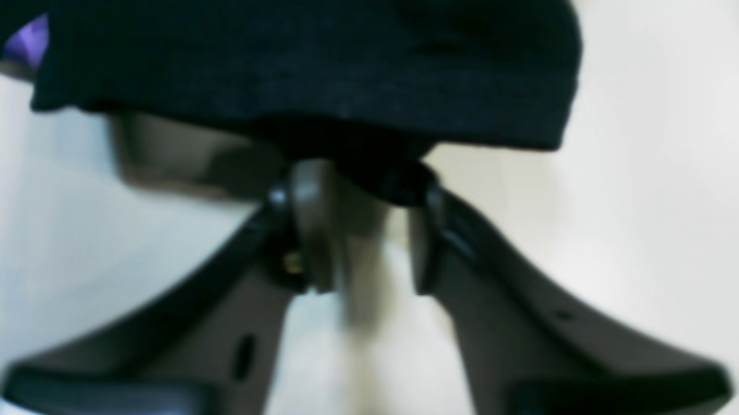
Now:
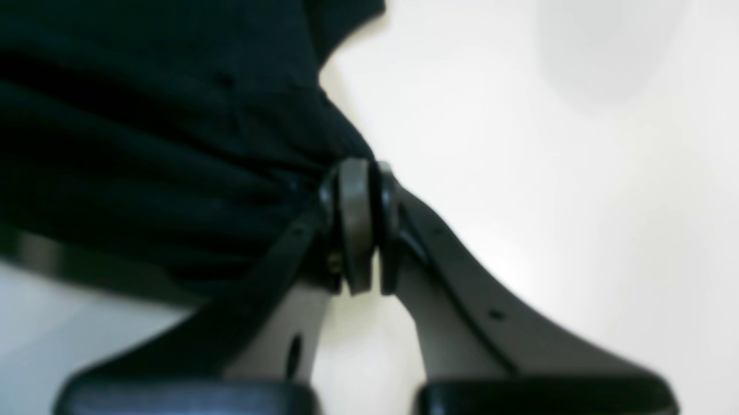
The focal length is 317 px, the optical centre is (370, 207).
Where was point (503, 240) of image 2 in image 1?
[735, 285]
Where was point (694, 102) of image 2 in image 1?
out of view
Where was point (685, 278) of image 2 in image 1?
out of view
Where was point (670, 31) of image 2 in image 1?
out of view
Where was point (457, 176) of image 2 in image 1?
[687, 204]
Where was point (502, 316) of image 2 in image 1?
on the gripper
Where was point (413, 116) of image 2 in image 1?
[639, 127]
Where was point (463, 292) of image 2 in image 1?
on the gripper
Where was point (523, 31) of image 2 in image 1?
out of view
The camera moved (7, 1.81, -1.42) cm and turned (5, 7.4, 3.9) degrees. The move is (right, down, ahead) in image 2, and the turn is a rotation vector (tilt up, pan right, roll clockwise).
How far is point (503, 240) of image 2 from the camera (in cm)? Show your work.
In image 1: (735, 285)
Lens distortion: too large to triangulate
Depth by eye ~ 15.9 cm
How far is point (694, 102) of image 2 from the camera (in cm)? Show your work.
In image 1: out of view, so can't triangulate
Depth by eye ~ 18.7 cm
